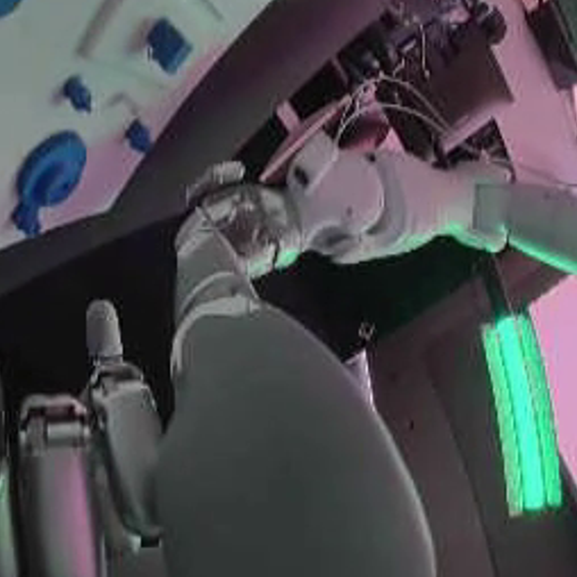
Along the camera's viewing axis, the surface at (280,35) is 348 millimetres out.
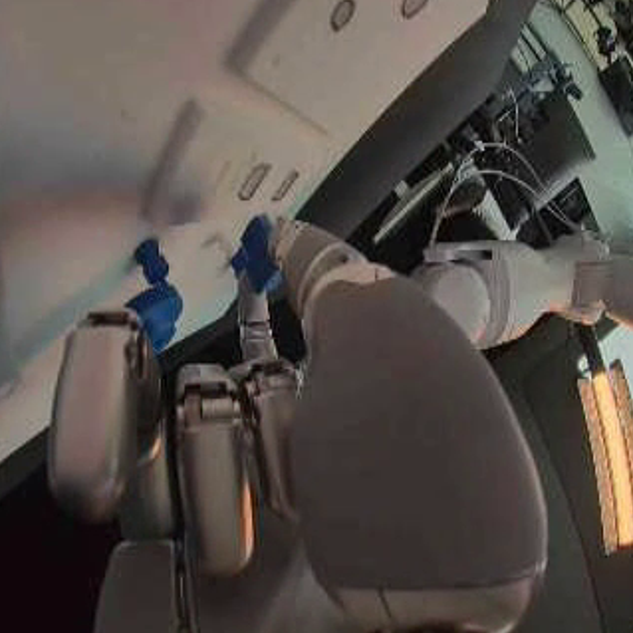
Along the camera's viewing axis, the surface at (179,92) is 75 millimetres out.
